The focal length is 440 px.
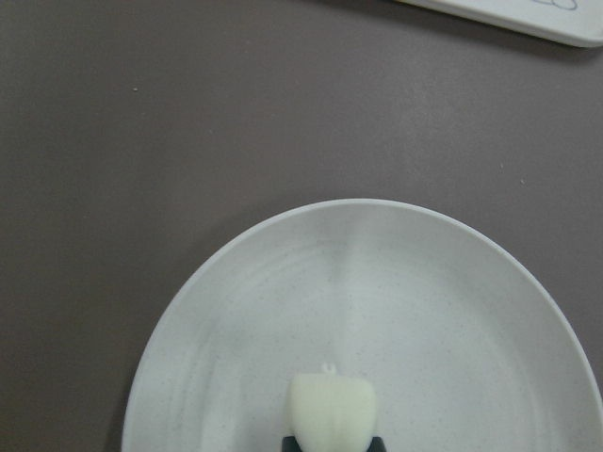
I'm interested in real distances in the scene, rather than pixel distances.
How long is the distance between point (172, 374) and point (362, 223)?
0.107 metres

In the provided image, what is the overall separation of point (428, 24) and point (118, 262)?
232 mm

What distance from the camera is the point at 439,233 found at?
0.680 feet

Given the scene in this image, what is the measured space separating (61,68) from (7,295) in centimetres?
12.5

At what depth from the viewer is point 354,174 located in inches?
9.41

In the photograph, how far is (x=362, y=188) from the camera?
237mm

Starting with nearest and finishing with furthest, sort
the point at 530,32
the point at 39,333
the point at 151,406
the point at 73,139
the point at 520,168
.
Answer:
1. the point at 151,406
2. the point at 39,333
3. the point at 73,139
4. the point at 520,168
5. the point at 530,32

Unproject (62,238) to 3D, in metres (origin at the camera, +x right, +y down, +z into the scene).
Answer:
(-0.116, 0.005, 0.212)

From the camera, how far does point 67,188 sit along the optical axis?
0.721 ft

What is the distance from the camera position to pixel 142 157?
0.229 meters

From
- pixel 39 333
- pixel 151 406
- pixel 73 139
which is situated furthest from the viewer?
pixel 73 139

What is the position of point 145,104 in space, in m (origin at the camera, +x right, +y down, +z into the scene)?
(-0.085, -0.068, 0.239)

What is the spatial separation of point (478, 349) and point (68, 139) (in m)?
0.232

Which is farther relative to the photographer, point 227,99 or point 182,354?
point 227,99

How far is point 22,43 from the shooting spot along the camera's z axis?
242 millimetres

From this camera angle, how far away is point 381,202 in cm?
20.3

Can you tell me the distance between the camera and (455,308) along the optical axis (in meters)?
0.215

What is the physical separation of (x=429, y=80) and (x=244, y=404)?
207mm

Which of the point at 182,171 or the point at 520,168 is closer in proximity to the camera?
the point at 182,171

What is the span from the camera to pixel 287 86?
252 mm

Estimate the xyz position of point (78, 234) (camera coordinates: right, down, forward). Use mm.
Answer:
(-109, 3, 213)

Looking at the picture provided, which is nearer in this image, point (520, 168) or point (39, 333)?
point (39, 333)

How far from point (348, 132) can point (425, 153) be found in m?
0.045
